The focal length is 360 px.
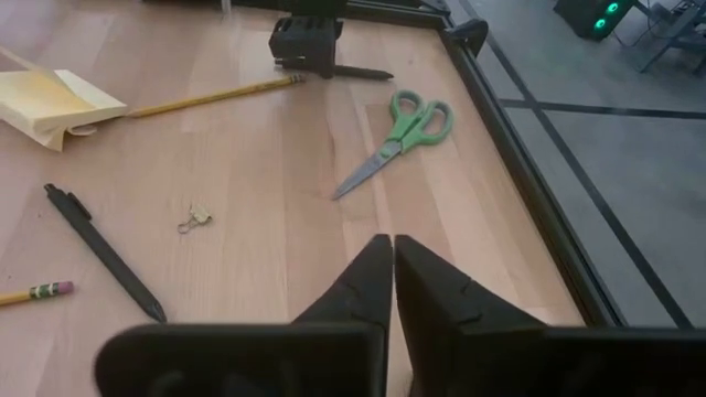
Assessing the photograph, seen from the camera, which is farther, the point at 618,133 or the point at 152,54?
the point at 618,133

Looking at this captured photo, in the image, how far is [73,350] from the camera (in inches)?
8.43

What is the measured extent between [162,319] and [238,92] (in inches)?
9.32

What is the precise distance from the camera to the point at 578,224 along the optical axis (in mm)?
1515

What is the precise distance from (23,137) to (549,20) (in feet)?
10.893

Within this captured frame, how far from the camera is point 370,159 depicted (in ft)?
1.170

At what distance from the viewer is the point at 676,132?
2091 millimetres

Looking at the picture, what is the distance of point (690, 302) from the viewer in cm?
138.7

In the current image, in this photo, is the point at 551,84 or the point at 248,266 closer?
the point at 248,266

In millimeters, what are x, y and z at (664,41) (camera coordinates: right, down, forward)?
(2133, -1044, 2437)

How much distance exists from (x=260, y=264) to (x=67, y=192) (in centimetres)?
16.0

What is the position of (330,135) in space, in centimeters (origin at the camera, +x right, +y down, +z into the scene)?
(-2.3, -6.1, 36.9)

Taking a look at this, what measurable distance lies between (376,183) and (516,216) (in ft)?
0.465

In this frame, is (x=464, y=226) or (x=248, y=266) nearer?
(x=248, y=266)

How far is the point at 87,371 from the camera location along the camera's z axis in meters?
0.210

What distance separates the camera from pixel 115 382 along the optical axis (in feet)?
0.119

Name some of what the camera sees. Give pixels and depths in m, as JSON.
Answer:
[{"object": "green-handled scissors", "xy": [399, 136], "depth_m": 0.377}, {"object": "tiny metal clip", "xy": [195, 216], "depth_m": 0.283}]

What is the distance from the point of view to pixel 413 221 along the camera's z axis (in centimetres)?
32.3
